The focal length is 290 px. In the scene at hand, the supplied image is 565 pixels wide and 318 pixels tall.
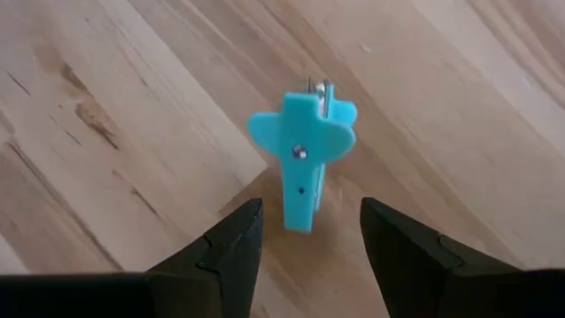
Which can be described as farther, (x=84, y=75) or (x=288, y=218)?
(x=84, y=75)

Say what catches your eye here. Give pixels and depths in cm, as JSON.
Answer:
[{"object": "teal staple remover", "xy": [301, 149], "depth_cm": 9.2}]

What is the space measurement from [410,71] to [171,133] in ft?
0.36

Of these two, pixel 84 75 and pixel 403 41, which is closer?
pixel 403 41

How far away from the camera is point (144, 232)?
0.467ft

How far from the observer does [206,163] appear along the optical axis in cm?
13.5

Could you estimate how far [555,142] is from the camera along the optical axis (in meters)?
0.11

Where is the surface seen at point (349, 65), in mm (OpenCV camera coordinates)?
(29, -40, 122)

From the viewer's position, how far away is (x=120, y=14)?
0.469 feet

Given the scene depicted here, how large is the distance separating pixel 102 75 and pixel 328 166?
120 mm

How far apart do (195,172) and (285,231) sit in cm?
5.0

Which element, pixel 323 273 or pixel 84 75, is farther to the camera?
pixel 84 75

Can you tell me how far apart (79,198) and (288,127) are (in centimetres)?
12.5

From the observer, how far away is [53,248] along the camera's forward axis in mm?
153

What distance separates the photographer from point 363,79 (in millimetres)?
121

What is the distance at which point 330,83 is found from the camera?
12.4 cm

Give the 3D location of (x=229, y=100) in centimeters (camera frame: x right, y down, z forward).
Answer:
(-2.4, -2.7, 13.3)

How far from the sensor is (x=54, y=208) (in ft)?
0.50
